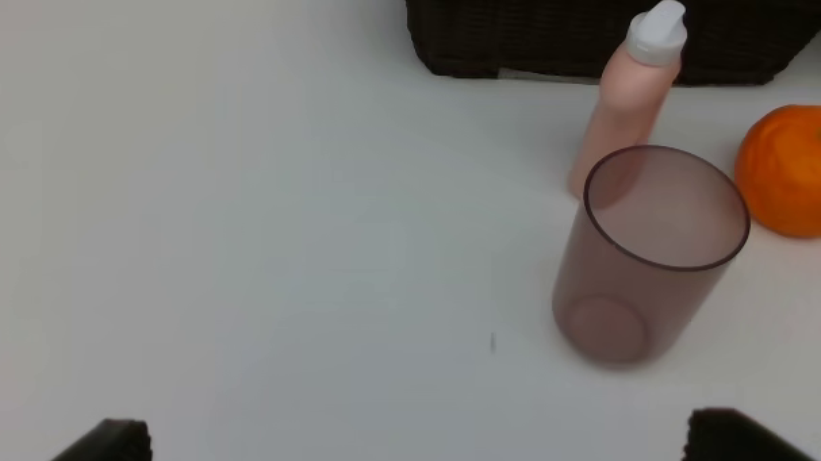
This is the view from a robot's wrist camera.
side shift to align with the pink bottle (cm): right: 11
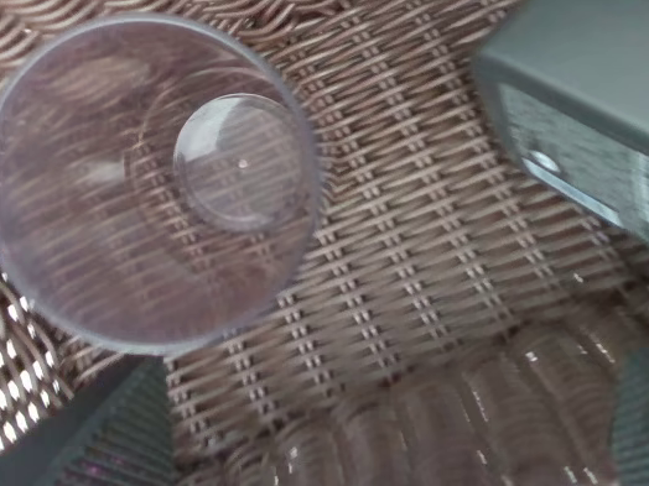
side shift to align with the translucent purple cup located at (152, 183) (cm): left: 7
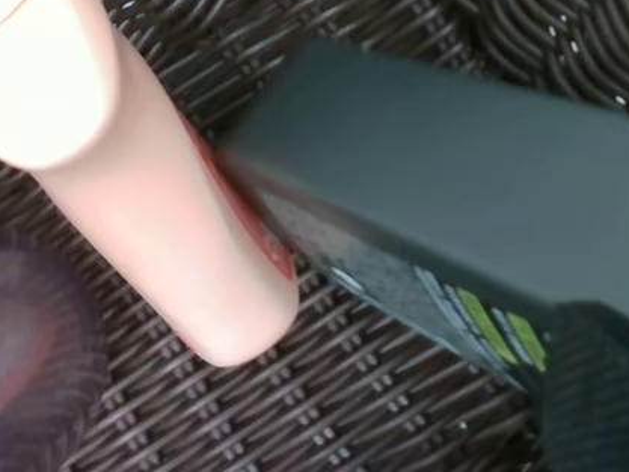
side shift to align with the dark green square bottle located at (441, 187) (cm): right: 3
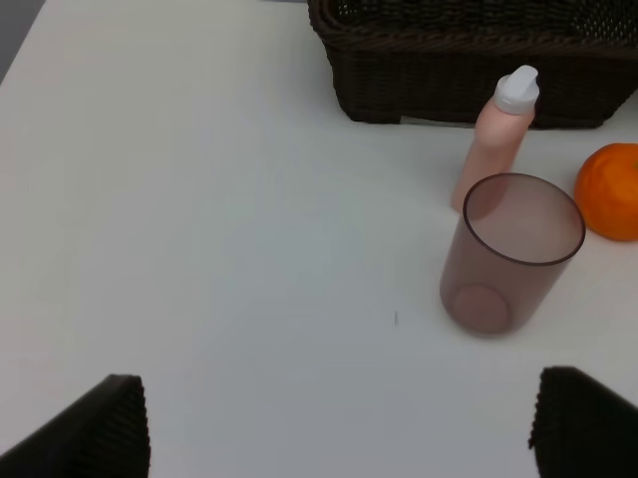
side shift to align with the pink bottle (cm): right: 12
